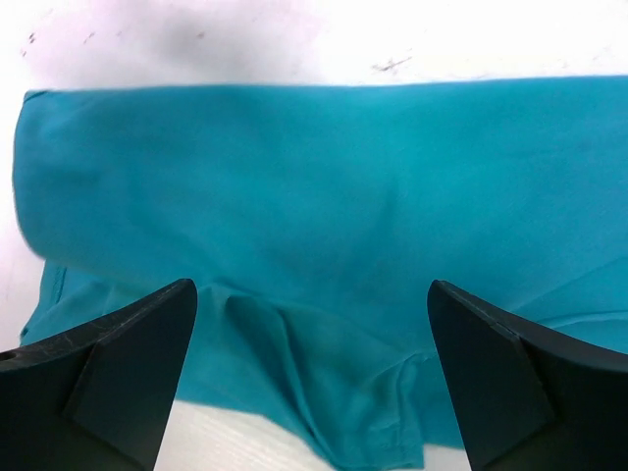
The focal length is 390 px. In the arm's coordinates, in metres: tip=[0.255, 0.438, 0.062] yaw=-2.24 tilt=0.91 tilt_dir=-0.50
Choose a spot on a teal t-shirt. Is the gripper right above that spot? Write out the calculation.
Teal t-shirt: at (324, 196)
Where the gripper would land: (325, 273)
Offset right in the image ~ 0.000 m
Offset up in the image ~ 0.038 m
Image right, in the arm's axes = (cos(yaw), sin(yaw)) = (cos(-2.24), sin(-2.24)) = (-0.620, -0.784)
Image up, in the arm's axes = (-sin(yaw), cos(yaw)) = (0.784, -0.620)
Move = offset right * image right + offset up * image up = 0.000 * (-0.620, -0.784) + 0.038 * (0.784, -0.620) = (0.030, -0.024) m
Goal = tip + move = (0.255, 0.438) + (0.030, -0.024) = (0.285, 0.414) m
Distance to move = sqrt(0.030**2 + (-0.024)**2) = 0.038 m
Lined up (within 0.02 m)? 0.038 >= 0.02, so no
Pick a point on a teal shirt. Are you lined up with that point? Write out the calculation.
Teal shirt: at (294, 177)
Where the gripper would land: (325, 273)
Offset right in the image ~ -0.014 m
Offset up in the image ~ 0.049 m
Image right, in the arm's axes = (cos(yaw), sin(yaw)) = (cos(-2.24), sin(-2.24)) = (-0.620, -0.784)
Image up, in the arm's axes = (-sin(yaw), cos(yaw)) = (0.784, -0.620)
Move = offset right * image right + offset up * image up = -0.014 * (-0.620, -0.784) + 0.049 * (0.784, -0.620) = (0.047, -0.019) m
Goal = tip + move = (0.255, 0.438) + (0.047, -0.019) = (0.302, 0.419) m
Distance to move = sqrt(0.047**2 + (-0.019)**2) = 0.051 m
Lined up (within 0.02 m)? 0.051 >= 0.02, so no
